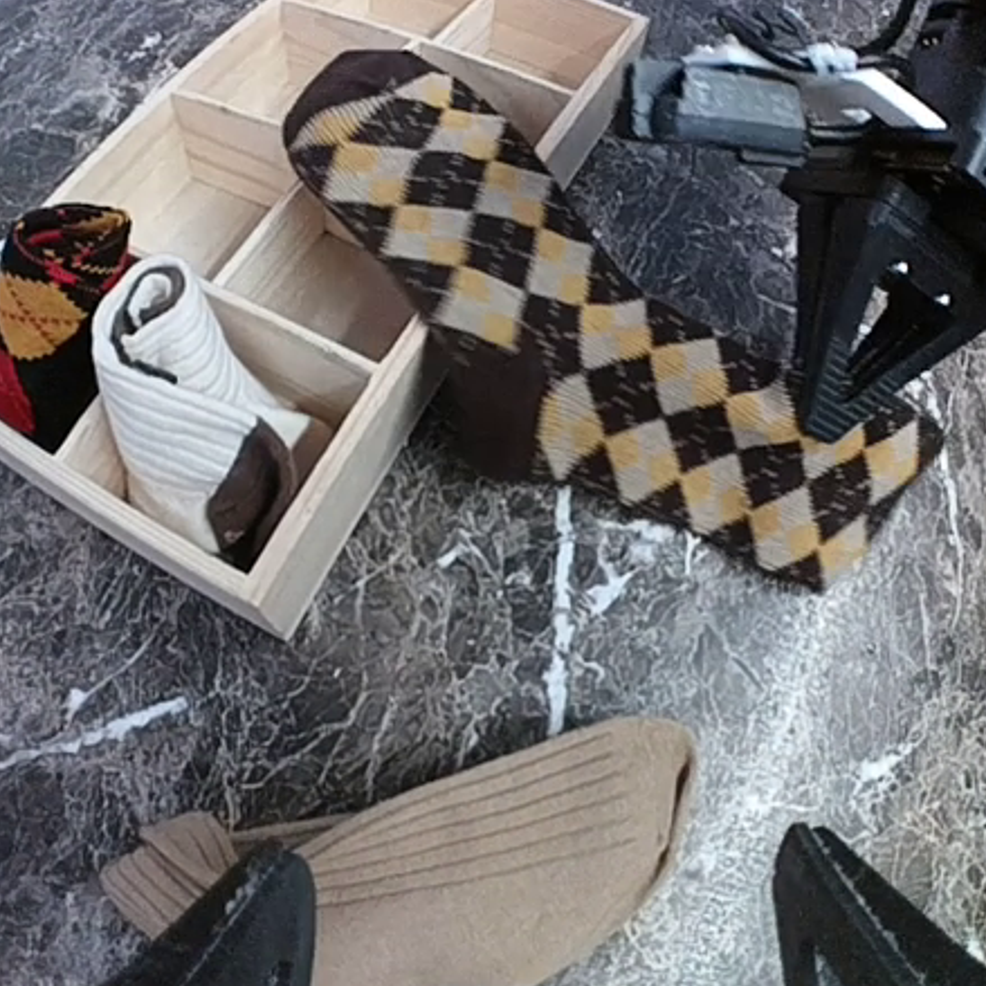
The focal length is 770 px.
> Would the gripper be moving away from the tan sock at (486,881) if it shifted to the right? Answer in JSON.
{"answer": true}
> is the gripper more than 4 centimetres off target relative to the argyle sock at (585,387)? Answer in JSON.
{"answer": false}
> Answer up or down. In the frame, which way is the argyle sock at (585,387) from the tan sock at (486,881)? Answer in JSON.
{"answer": "up"}
